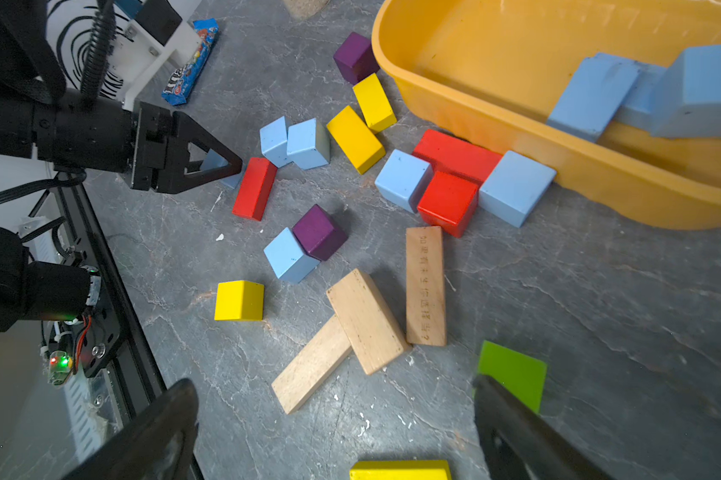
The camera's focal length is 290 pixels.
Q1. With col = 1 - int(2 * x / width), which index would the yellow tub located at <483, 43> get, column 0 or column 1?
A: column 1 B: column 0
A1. B

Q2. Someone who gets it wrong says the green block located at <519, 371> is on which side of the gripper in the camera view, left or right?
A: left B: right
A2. A

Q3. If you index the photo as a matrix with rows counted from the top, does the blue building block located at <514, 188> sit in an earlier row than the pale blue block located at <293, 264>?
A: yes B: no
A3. A

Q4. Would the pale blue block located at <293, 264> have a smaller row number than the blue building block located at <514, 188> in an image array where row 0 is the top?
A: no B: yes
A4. A

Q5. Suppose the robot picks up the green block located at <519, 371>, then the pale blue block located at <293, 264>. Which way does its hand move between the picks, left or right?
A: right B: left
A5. B

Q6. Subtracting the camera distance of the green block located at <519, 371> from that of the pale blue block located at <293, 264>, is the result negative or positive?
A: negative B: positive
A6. B

